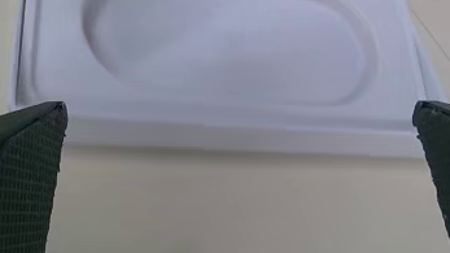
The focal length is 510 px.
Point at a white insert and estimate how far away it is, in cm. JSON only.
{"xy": [331, 74], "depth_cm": 21.3}
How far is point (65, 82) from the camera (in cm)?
17.0
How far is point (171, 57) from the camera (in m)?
0.20
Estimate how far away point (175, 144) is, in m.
0.18
